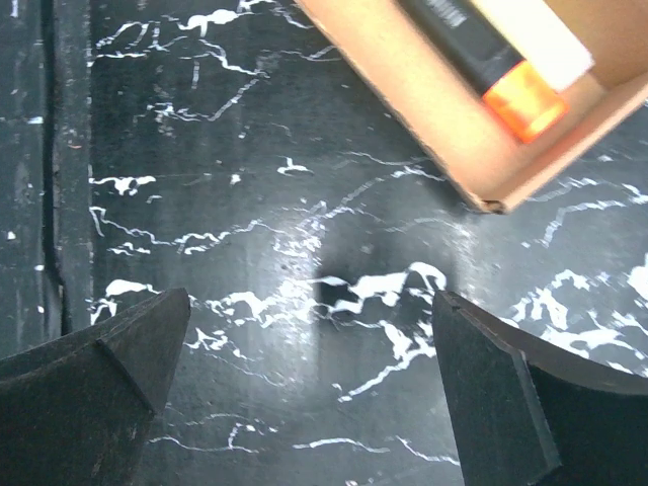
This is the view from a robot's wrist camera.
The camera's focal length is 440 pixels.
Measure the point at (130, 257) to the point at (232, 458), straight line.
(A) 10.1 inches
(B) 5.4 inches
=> B
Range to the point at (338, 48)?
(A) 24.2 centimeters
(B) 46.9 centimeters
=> A
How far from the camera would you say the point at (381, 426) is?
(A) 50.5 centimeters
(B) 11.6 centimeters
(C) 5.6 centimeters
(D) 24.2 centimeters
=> D
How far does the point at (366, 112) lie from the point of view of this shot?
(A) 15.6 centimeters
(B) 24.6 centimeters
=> B
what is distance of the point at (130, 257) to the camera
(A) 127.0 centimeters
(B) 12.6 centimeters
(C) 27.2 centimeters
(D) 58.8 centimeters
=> C
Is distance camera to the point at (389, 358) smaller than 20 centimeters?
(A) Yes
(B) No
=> B
